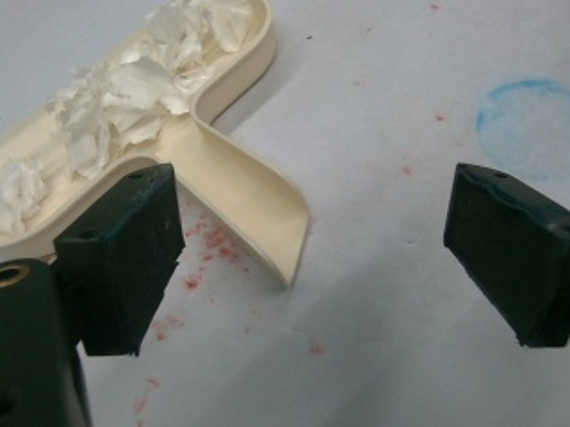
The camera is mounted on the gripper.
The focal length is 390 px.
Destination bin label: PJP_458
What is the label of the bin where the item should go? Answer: The destination bin label is PJP_458.
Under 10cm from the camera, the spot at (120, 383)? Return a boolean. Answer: False
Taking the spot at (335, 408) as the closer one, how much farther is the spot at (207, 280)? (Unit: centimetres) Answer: Roughly 3cm
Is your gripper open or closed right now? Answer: My gripper is open.
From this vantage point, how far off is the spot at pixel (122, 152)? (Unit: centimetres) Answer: Roughly 19cm
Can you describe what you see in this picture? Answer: Two dark gripper fingers are over a pale surface with red and blue marks, near a cream-colored tray-like object holding torn bits of white paper-like material.
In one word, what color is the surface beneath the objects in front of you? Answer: White
